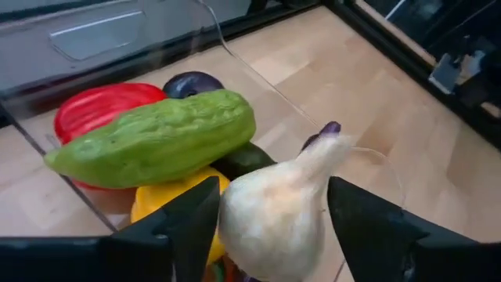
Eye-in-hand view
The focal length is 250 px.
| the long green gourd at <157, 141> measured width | 4 centimetres |
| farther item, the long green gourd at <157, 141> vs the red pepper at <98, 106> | The red pepper |
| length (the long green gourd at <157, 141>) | 12 centimetres |
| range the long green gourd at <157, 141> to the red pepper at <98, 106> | 8 centimetres |
